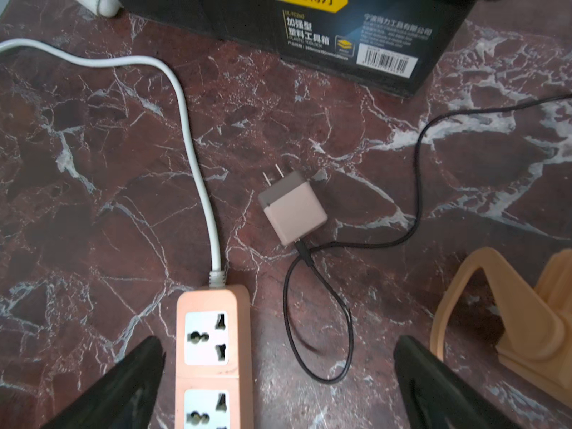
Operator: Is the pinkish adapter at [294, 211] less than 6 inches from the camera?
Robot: nope
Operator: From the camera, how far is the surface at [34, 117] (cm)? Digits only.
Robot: 28
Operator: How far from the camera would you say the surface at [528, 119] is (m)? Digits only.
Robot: 0.20
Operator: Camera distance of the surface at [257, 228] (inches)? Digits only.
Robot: 9
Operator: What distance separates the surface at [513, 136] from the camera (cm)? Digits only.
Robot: 20
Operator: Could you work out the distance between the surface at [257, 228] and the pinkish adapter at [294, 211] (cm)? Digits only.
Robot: 4
